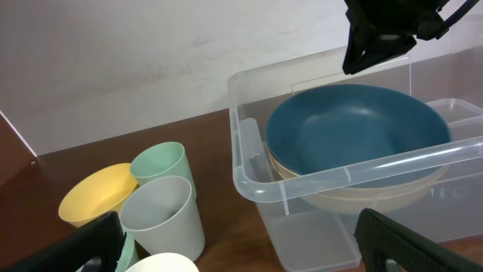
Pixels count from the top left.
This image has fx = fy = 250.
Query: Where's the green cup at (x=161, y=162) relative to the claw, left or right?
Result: left
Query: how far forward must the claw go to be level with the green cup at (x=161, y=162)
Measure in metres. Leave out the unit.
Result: 0.238
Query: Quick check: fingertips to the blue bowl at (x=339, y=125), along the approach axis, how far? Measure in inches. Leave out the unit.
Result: 10.6
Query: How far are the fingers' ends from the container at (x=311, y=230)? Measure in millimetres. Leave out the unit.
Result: 130
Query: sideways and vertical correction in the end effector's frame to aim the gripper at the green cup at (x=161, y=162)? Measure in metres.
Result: left: 0.119 and down: 0.121
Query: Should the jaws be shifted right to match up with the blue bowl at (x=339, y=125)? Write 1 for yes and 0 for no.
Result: 1
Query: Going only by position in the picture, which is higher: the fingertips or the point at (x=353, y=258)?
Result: the fingertips
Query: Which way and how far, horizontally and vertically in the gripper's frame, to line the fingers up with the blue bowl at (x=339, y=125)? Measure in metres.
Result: right: 0.148 and down: 0.077
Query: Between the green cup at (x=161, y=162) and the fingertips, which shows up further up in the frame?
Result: the green cup at (x=161, y=162)
